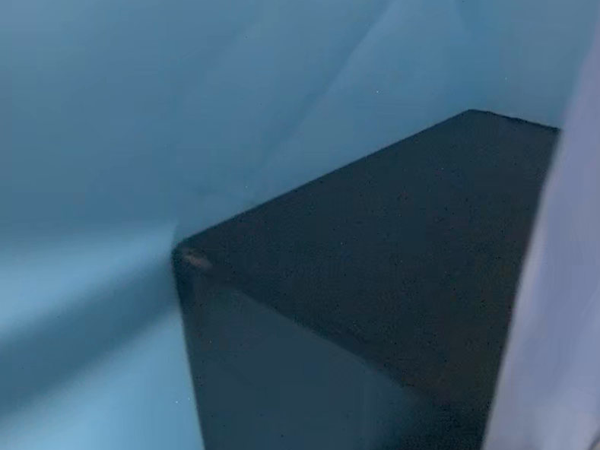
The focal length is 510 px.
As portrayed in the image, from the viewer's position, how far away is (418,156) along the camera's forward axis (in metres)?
0.148

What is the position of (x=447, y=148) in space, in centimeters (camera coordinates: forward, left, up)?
(15.6, -4.7, 2.3)

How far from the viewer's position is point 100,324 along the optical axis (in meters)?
0.105

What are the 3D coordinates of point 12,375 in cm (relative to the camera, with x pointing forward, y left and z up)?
(9.7, 4.3, -2.2)

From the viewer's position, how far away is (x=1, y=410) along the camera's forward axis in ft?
0.319

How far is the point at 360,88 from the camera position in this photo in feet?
0.437

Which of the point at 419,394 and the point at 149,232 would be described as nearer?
the point at 419,394

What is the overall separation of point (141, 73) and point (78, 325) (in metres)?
0.042

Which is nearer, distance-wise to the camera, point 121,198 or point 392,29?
point 121,198

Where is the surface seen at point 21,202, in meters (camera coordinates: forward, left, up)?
(0.089, 0.038, 0.003)

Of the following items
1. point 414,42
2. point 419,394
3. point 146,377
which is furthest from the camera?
point 414,42

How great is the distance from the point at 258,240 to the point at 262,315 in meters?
0.019

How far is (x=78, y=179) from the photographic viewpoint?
0.093 m

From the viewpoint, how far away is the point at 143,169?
100mm

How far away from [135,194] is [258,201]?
0.028 metres

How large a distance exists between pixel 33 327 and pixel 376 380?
2.18 inches

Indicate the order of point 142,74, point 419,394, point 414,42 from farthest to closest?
point 414,42 > point 142,74 > point 419,394

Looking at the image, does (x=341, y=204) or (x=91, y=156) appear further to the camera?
(x=341, y=204)

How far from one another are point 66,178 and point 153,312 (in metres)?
0.031

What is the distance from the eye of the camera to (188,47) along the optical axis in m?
0.098

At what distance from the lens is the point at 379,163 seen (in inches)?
5.59

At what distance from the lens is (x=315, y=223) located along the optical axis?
0.378ft
